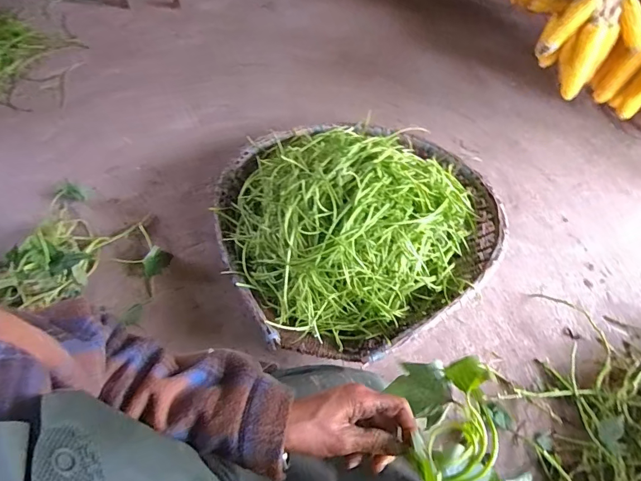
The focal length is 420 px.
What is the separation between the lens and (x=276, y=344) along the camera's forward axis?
0.938 metres

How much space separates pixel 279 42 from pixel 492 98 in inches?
33.43

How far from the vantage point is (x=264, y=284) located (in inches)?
40.18

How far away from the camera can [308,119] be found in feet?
4.949

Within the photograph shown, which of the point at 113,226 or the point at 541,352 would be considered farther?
the point at 113,226

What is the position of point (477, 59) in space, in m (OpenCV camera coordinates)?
(0.619, -0.713, 1.601)

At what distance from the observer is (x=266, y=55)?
1627mm

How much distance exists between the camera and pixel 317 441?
1.193 ft

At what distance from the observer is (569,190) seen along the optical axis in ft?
4.178

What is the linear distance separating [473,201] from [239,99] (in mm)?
905

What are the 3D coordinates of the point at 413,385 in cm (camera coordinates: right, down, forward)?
(10.5, 16.3, 46.1)

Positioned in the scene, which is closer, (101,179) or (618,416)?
(618,416)

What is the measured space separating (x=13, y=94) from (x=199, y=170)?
2.302 feet

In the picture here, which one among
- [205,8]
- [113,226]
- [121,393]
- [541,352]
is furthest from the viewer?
[205,8]

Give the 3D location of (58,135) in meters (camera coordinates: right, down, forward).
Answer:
(-0.799, -0.322, 1.360)

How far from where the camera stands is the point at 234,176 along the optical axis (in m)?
1.181

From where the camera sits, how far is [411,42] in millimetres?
1662

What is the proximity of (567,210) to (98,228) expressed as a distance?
139.7 cm

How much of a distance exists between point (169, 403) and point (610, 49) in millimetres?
1384

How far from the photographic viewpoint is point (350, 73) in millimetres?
1612

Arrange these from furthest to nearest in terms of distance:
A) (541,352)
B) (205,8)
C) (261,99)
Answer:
(205,8), (261,99), (541,352)

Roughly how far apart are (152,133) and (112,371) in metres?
1.174

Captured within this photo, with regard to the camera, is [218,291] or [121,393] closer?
[121,393]
